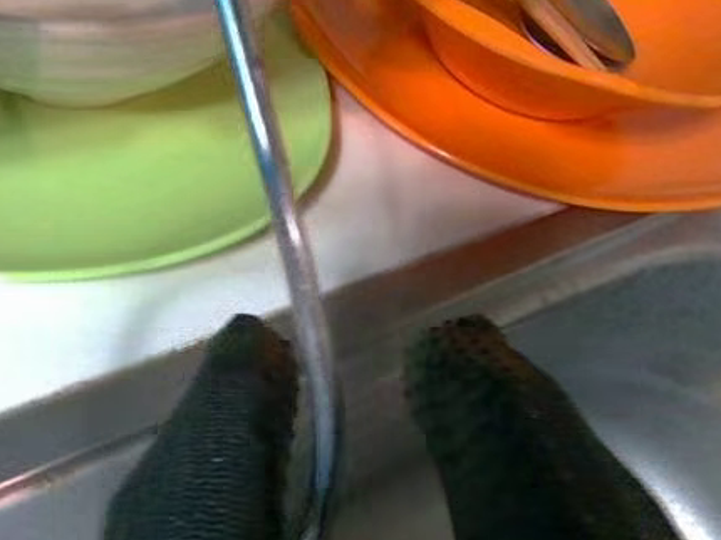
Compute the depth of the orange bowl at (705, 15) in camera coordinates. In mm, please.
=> 306 mm
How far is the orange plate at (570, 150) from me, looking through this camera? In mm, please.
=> 281 mm
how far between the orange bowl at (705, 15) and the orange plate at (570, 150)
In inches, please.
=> 3.7 in
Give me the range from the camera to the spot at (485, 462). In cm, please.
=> 7.4 cm
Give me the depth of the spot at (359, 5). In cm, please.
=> 28.5 cm
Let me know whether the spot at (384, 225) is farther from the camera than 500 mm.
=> no
